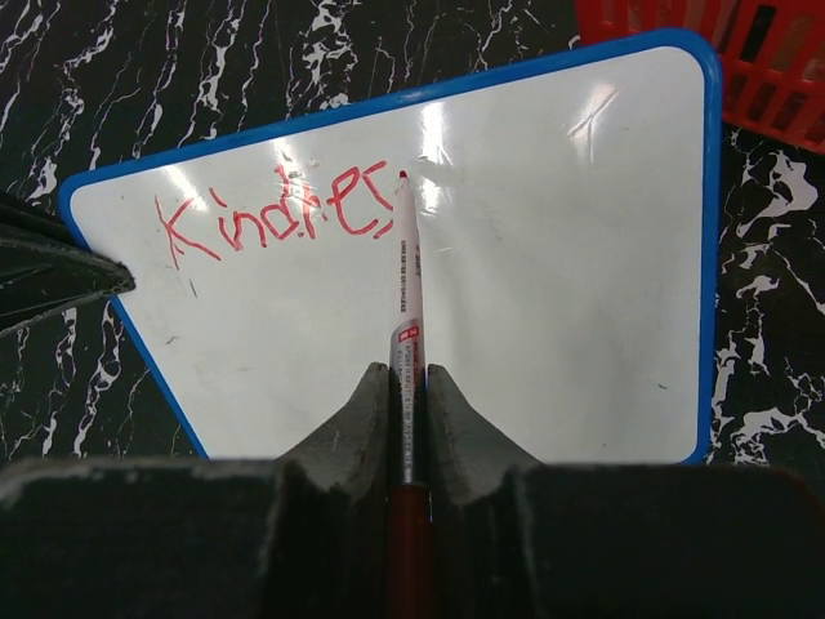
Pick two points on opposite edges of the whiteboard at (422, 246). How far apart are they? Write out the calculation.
Actual size ≈ 30.1 cm
Endpoints: (85, 246), (714, 246)
Apparent size = 714 - 85 = 629 px
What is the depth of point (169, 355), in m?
0.284
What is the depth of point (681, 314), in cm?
22.7
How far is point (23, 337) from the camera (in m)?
0.446
